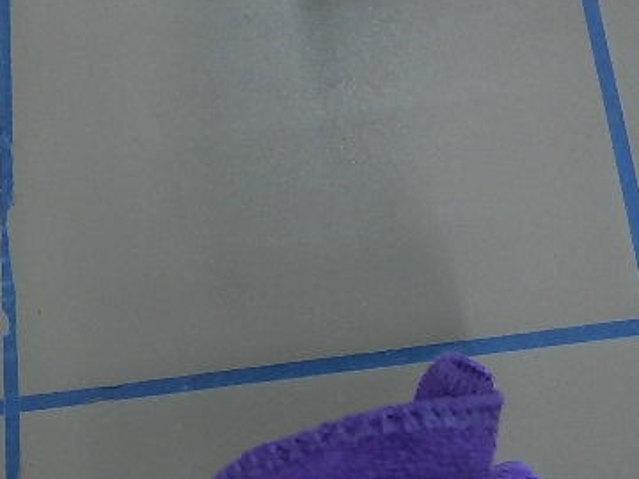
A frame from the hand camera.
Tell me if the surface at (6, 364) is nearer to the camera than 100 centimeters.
yes
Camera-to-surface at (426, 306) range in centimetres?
~51.1 centimeters
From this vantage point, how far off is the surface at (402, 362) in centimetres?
~50.4 centimeters
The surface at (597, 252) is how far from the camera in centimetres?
~50.9 centimeters
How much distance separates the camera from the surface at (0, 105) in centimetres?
~56.8 centimeters
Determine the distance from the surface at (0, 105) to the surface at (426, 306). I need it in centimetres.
~32.4 centimeters
